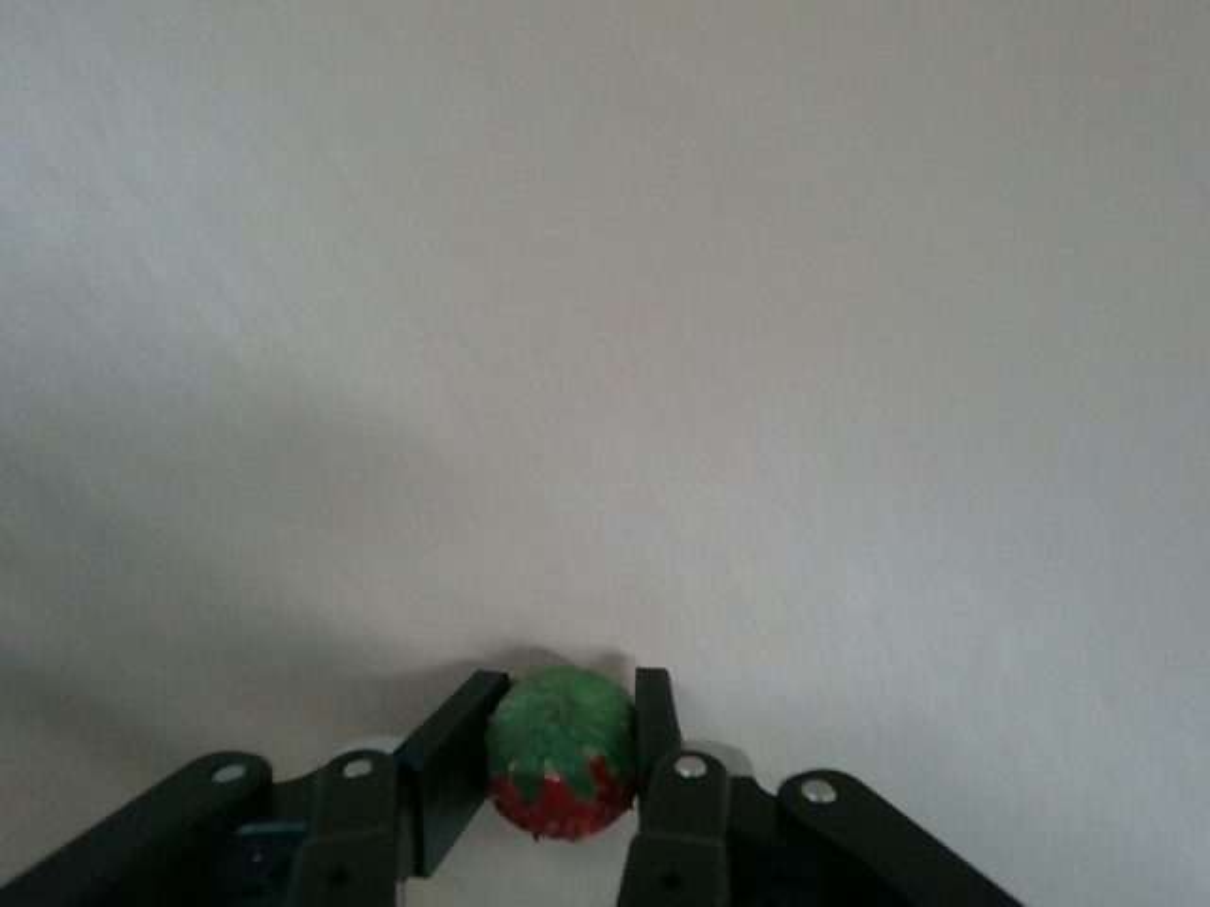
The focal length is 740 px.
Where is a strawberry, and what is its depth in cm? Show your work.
Pixel: (560, 732)
Edges: (560, 667), (560, 838)
Span in pixels = 838 - 667 = 171 px
True span ≈ 3.1 cm
Depth = focal length × true span / span in pixels = 740 × 3.1 / 171 = 13.4 cm
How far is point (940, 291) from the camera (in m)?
0.18
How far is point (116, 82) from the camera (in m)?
0.15
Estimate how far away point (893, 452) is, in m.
0.18
